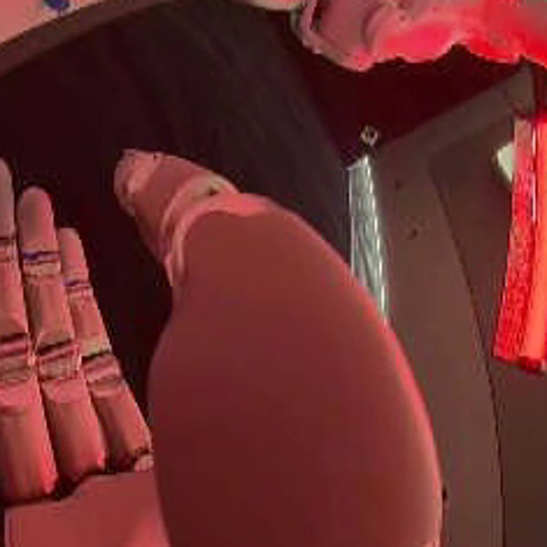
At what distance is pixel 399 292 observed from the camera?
1853mm

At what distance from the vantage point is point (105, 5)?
0.333 meters

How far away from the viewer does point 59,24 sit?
25.9 centimetres

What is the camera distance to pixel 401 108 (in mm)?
2385

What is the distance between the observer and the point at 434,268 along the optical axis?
5.907 feet

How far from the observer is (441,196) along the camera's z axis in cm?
199.6

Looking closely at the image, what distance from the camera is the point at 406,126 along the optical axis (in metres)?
2.435
